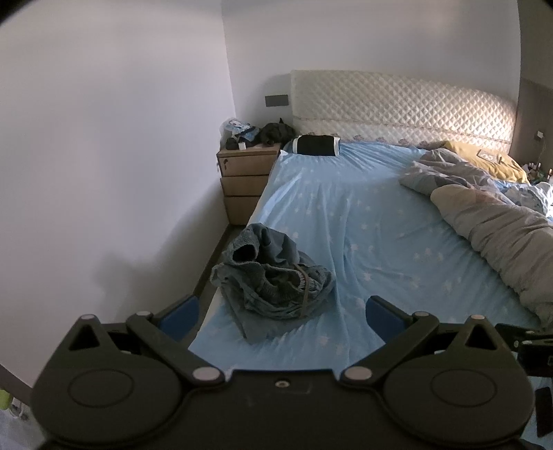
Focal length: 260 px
Roughly how far is point (356,240) from point (260,158) in the actual scene? Measure in centimetres. Roughly 90 cm in a straight line.
depth from camera for point (481,155)
Measure in centimetres. Roughly 125 cm.
From the camera, how far is point (215,192)? Measure in centimetres. 156 cm, roughly.
